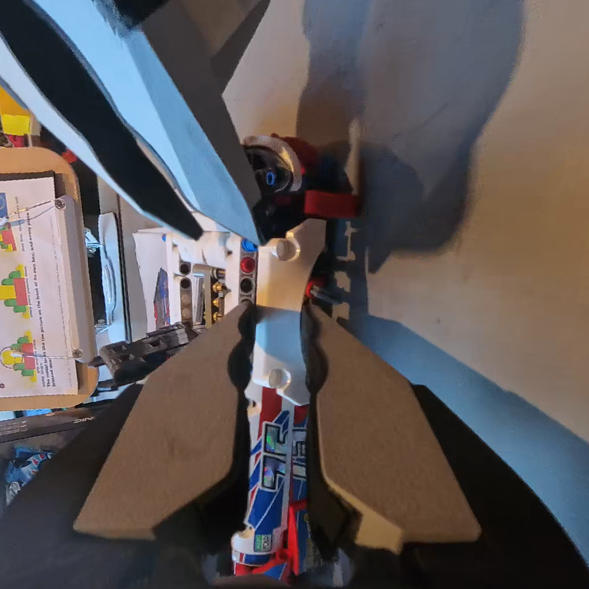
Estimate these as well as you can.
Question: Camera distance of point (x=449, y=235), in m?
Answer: Roughly 0.131 m.

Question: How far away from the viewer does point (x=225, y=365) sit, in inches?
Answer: 3.9 in.

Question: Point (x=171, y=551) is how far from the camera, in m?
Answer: That's 0.055 m.

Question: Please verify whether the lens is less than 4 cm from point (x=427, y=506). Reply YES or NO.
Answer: NO

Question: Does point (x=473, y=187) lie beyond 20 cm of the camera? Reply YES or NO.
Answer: NO

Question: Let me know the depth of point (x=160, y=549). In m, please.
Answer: About 0.057 m.

